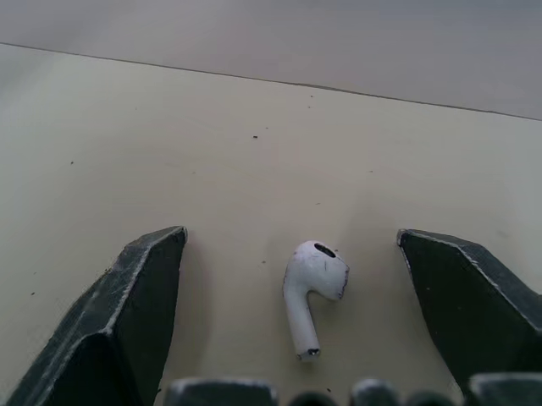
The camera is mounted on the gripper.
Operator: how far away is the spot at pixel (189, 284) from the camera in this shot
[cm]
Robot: It's about 9.9 cm away.
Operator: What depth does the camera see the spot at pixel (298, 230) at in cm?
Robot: It's roughly 10.8 cm from the lens.
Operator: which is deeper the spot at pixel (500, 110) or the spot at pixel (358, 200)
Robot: The spot at pixel (500, 110), it's more distant.
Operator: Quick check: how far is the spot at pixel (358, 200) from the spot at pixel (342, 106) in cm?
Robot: Roughly 5.0 cm in a straight line.
